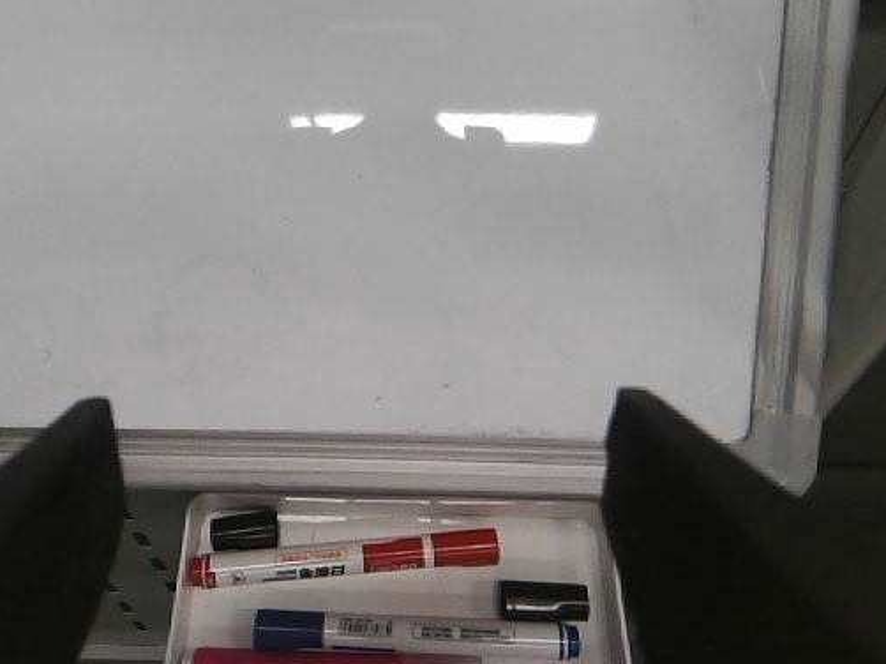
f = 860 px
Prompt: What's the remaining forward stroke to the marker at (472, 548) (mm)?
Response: 126 mm

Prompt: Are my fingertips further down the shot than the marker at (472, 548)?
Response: no

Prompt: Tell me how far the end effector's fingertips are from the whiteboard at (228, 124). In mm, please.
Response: 163 mm

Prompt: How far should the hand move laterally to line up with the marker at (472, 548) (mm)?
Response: right: 34 mm

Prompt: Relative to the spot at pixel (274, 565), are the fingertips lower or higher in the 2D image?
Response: higher

